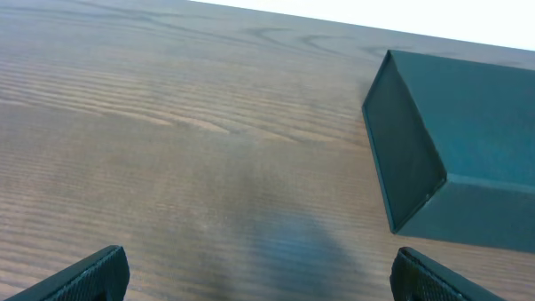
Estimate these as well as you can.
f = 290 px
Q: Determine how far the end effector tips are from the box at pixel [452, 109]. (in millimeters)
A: ~237 mm
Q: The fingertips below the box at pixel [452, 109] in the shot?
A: yes
